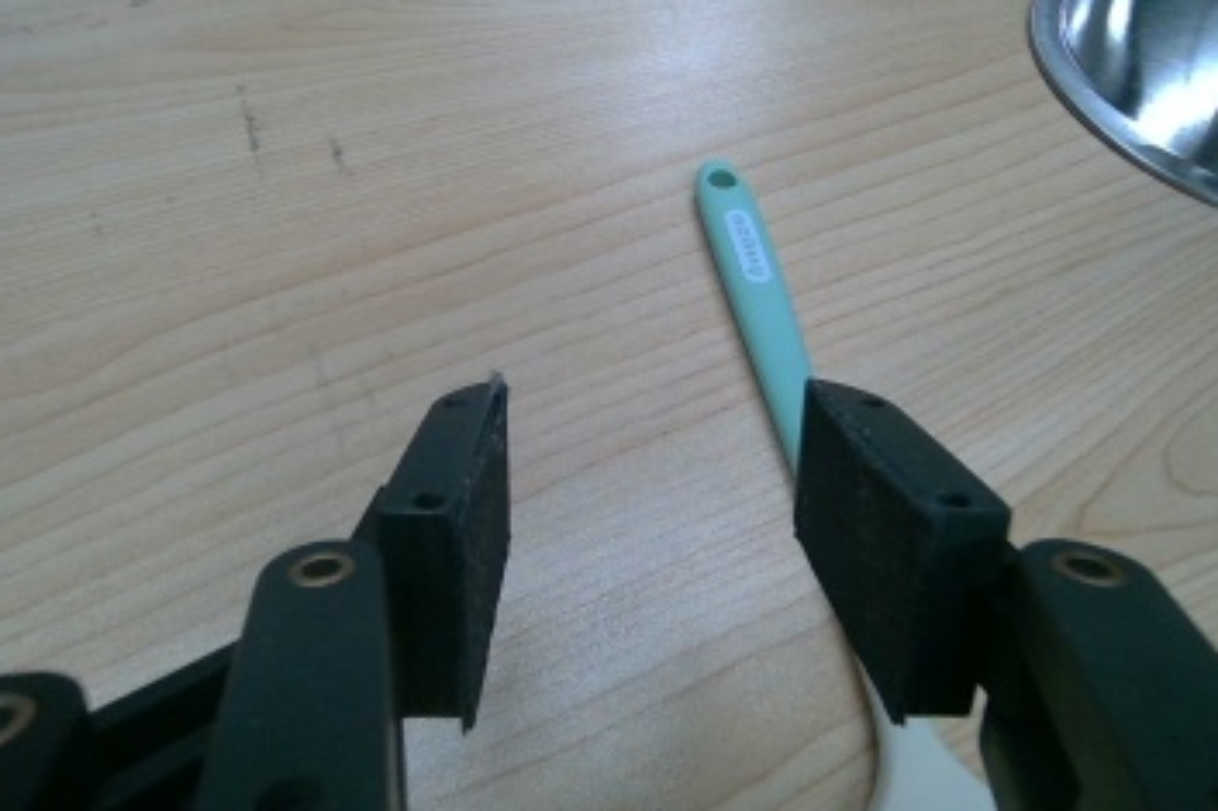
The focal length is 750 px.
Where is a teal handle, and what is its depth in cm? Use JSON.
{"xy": [740, 246], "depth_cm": 18.6}
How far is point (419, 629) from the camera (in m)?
0.073
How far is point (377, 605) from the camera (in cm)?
6.3
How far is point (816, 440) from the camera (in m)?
0.098
